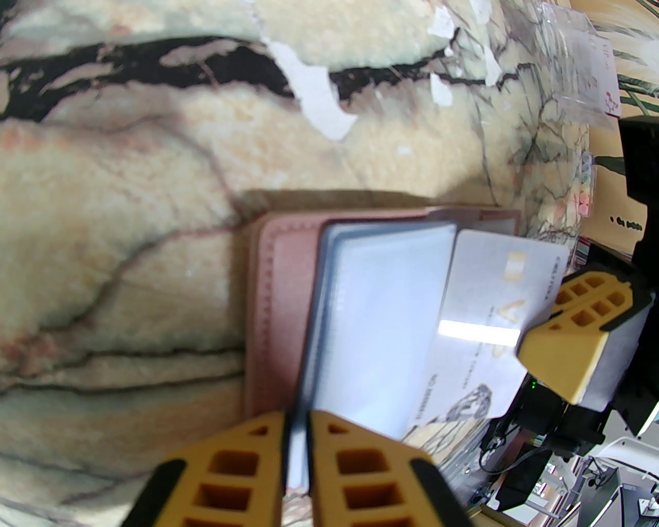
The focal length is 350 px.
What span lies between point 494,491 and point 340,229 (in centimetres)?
94.2

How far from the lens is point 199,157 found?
2.52 inches

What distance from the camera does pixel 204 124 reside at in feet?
0.206

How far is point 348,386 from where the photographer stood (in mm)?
93

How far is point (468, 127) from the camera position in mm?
119

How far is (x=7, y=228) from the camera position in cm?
4.4

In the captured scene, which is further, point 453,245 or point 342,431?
point 453,245

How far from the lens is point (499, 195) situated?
14.9 cm

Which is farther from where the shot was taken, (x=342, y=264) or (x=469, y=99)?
(x=469, y=99)

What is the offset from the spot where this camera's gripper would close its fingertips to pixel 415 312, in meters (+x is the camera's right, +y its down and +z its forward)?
(0.042, -0.027, 0.011)

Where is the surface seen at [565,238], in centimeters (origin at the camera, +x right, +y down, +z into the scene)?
(31.4, -1.8, 30.7)

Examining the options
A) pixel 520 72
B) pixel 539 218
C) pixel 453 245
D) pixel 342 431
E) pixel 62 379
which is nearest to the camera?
pixel 62 379

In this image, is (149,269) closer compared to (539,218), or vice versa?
(149,269)

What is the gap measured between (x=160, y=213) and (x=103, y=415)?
4.9 cm

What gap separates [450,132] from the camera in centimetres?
11.1

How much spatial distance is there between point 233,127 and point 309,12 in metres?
0.037

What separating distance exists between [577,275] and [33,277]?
0.659ft

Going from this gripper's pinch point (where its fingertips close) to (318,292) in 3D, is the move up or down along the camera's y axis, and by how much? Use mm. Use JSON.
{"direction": "up", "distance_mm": 37}

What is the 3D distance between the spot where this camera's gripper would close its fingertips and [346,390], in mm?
20

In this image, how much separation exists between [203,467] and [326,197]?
0.070m

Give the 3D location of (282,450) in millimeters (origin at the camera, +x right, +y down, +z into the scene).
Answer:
(-4, 48, 74)

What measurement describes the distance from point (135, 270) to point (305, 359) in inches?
1.81

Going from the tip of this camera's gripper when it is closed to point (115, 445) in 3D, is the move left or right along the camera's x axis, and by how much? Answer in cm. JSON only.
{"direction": "left", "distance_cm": 4.0}

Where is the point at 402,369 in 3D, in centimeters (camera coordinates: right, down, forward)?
(3.5, 4.0, 10.8)

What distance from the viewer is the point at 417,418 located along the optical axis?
126 mm

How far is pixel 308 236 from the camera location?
0.247 feet

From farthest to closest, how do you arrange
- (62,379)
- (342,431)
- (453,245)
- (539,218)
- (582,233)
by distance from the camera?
(582,233) → (539,218) → (453,245) → (342,431) → (62,379)
